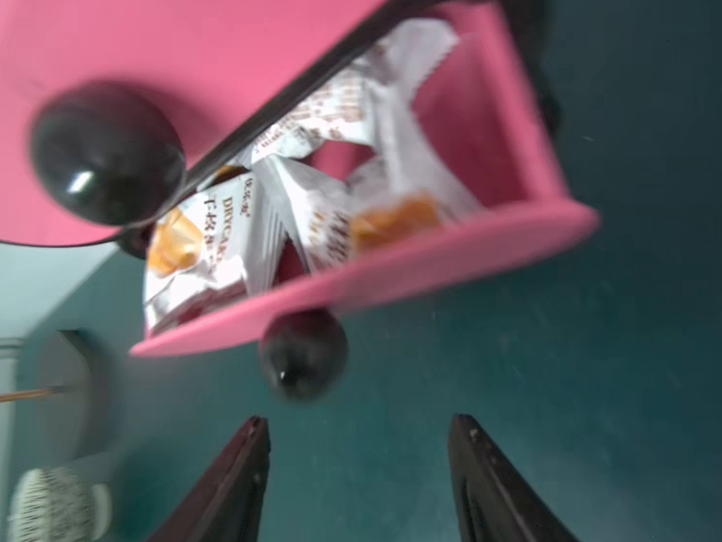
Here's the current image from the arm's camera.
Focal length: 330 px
[request] Exercise: find the lateral displacement from the fingertips to the round black knob seen at (107, 155). I need it in mm. Count right as positive.
[reply] -54
[request] What's the along-axis gap between the gripper tips and the round black knob seen at (107, 155)? I need it in mm.
[reply] 11
[request] In this wrist-cam shot, should you move up or down to point straight at the round black knob seen at (107, 155)?
[reply] up
